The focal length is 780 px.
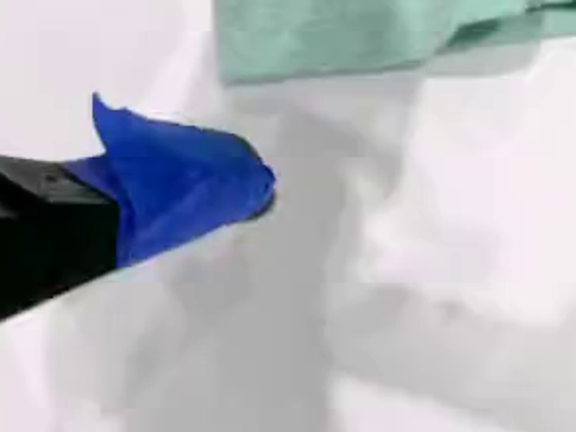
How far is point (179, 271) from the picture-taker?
0.132 meters

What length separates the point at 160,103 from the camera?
132 mm

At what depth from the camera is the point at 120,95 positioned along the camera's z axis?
136mm

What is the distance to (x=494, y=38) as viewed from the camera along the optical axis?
0.346ft

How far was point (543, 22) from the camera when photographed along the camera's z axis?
4.02 inches

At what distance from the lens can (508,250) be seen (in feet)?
0.345
